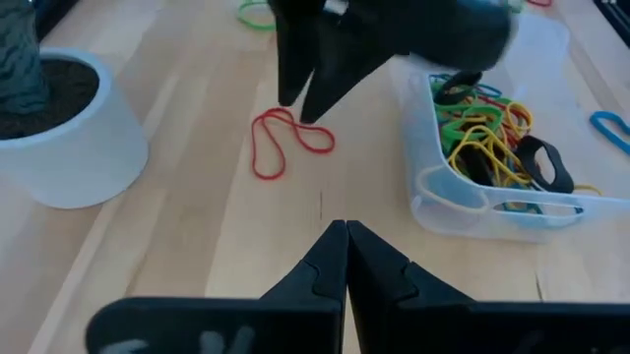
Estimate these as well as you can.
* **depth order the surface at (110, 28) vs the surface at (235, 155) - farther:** The surface at (110, 28).
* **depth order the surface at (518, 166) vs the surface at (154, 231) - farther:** The surface at (518, 166).
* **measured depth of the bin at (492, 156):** 0.248 m.
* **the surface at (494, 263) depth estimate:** 0.239 m.
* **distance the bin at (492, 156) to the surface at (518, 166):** 0.042 m.
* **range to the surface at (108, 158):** 0.227 m.
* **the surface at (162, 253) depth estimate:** 0.227 m.
